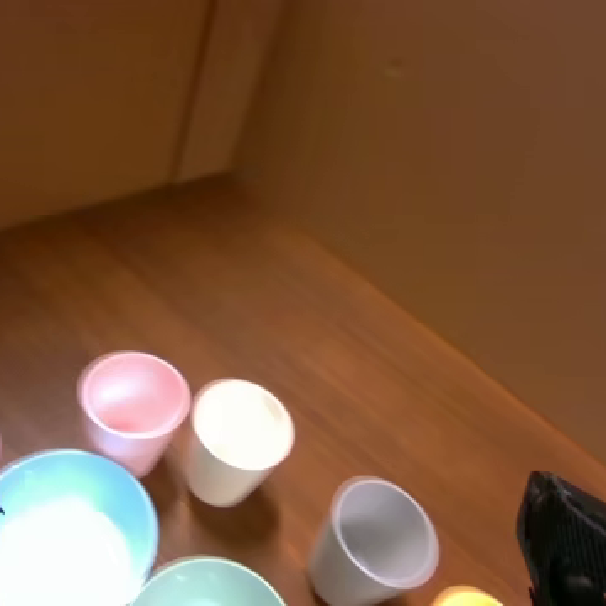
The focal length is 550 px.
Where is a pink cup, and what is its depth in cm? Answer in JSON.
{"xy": [132, 386], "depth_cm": 43.6}
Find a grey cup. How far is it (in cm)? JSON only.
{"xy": [379, 515], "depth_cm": 42.0}
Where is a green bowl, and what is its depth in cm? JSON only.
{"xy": [199, 581], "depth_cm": 36.8}
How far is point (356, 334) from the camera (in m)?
0.659
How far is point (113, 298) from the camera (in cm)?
57.5
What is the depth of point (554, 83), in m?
0.530
